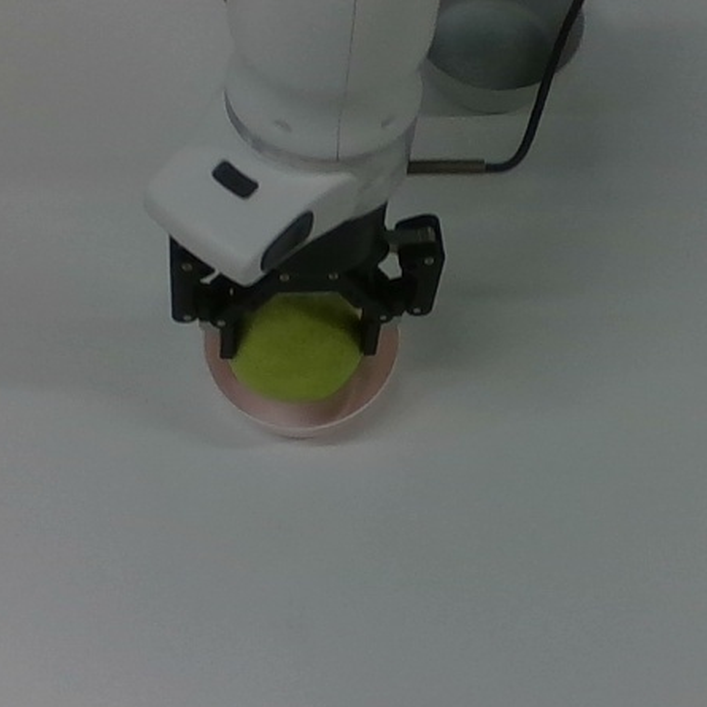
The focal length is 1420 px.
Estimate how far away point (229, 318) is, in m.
0.762
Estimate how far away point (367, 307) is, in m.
0.758
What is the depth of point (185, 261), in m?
0.714
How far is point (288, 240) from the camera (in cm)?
61.6
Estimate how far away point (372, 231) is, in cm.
68.1
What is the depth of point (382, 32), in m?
0.544
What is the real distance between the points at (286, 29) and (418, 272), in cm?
22.6
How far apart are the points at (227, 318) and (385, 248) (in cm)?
9.8
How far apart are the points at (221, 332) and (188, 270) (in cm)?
7.5
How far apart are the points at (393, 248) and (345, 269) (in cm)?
4.9
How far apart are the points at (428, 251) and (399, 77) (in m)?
0.171
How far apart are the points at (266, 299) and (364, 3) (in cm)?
24.4
